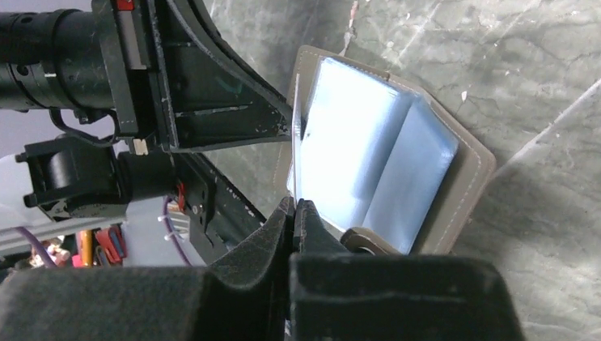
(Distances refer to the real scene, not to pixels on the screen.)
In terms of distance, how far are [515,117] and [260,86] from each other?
0.138 m

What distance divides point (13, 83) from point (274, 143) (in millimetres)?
170

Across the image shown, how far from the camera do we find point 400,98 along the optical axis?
0.575ft

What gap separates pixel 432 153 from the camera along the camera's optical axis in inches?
6.15

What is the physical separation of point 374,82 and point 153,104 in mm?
127

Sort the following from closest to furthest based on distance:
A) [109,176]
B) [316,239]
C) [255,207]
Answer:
[316,239]
[255,207]
[109,176]

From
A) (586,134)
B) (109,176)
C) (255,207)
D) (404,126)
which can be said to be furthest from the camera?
(109,176)

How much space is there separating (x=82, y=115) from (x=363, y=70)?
176 mm

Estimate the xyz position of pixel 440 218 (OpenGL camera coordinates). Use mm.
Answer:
(68, -23, -168)

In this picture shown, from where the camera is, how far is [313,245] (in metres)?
0.094

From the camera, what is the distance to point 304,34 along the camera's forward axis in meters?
0.245

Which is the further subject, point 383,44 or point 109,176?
point 109,176

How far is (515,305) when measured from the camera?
0.162m

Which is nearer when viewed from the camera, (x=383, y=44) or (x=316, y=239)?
(x=316, y=239)

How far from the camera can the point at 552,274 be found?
0.484 ft

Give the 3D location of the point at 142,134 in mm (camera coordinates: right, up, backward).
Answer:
(-88, 20, -199)

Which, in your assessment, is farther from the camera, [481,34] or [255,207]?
[255,207]

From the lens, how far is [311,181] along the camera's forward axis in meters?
0.233

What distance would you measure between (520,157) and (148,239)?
2.040 feet

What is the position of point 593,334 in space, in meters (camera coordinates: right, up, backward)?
(0.120, -0.067, -0.139)

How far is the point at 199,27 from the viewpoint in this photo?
19.5 centimetres

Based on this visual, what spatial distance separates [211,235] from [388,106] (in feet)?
0.946

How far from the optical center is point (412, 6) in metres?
0.178
